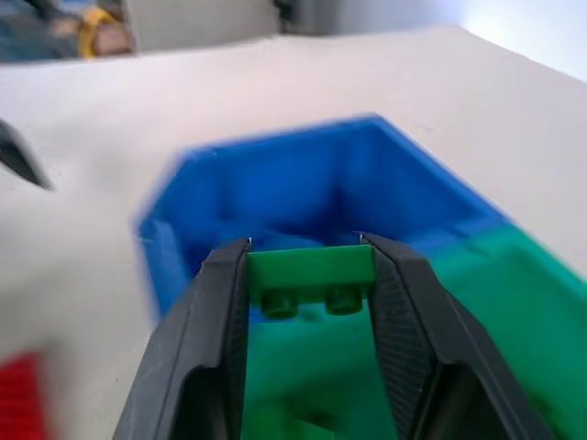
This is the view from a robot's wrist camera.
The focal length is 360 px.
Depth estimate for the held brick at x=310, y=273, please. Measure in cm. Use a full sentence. In this image, the depth of the held brick at x=310, y=273 is roughly 8.8 cm.
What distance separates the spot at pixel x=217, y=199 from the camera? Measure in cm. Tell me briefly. The spot at pixel x=217, y=199 sits 22.4 cm from the camera.
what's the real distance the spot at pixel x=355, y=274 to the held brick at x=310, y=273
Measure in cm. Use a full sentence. The spot at pixel x=355, y=274 and the held brick at x=310, y=273 sit about 1.1 cm from each other.
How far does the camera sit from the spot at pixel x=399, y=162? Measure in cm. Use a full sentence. The distance between the lens and the spot at pixel x=399, y=162 is 23.8 cm.
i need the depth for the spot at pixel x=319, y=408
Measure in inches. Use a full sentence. Along the camera's viewing axis, the spot at pixel x=319, y=408 is 6.1 in out.
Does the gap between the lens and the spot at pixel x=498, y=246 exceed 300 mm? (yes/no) no
